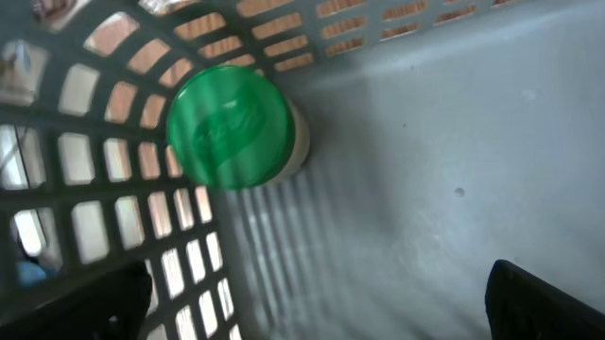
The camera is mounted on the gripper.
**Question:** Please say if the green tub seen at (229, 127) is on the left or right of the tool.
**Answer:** left

